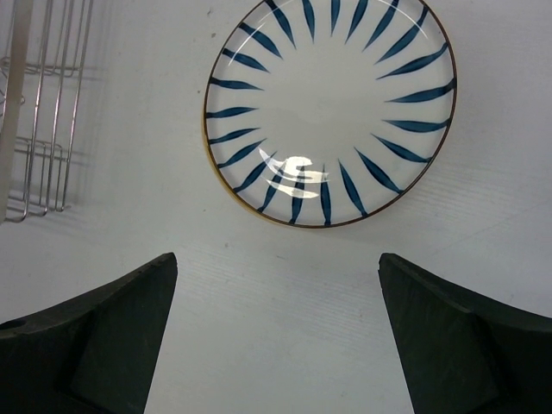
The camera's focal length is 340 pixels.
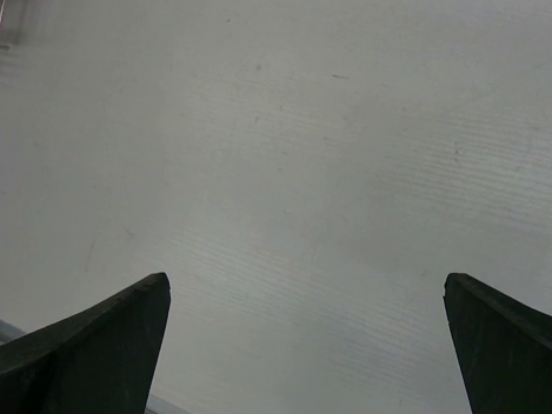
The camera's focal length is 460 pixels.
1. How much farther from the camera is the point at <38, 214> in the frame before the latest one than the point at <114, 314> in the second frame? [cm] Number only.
33.9
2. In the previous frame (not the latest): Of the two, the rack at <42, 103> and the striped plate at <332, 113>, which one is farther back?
rack
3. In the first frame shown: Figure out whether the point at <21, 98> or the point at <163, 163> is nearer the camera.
point at <163, 163>
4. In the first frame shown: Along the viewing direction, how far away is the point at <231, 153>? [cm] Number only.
29.5
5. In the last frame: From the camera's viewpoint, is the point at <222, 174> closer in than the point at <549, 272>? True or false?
false
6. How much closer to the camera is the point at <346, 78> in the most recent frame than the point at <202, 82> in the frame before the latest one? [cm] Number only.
6.1
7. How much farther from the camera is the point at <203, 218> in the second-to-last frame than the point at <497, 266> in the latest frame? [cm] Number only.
10.2
